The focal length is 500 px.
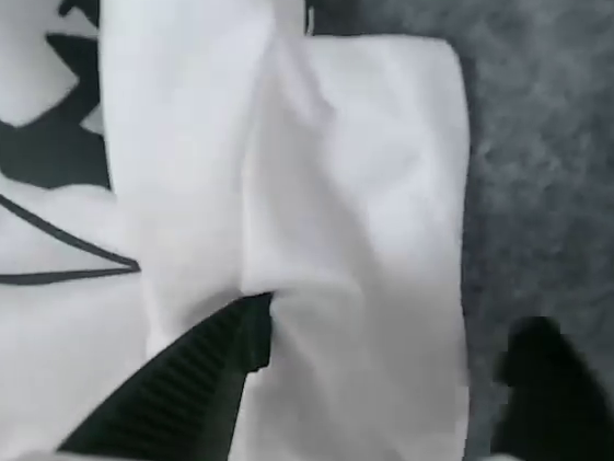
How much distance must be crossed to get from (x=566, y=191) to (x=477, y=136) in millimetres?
28

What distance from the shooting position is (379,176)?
0.121 meters

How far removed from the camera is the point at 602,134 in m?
0.120

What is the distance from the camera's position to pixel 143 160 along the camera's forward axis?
0.124 meters

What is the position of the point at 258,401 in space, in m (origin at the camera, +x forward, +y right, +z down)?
(0.140, -0.014, 0.048)

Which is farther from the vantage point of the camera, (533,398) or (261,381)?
(261,381)

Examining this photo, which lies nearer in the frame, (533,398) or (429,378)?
(533,398)

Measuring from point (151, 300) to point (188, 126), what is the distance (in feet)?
0.163

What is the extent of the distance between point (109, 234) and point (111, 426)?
6.0 centimetres

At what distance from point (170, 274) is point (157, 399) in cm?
4.7

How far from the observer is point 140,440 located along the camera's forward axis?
0.084 meters

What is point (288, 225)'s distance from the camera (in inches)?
4.87

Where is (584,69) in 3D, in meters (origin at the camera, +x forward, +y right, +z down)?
(0.114, 0.063, -0.036)

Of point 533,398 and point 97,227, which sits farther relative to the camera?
point 97,227

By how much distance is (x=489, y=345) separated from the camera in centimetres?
14.1

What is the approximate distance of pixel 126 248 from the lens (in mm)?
133

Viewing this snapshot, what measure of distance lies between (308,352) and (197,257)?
0.039 m

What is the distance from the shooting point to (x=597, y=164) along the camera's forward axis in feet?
0.406

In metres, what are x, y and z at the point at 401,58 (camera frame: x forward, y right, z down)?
(0.113, 0.021, -0.039)

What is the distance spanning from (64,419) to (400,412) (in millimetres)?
97

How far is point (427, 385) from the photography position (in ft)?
0.450
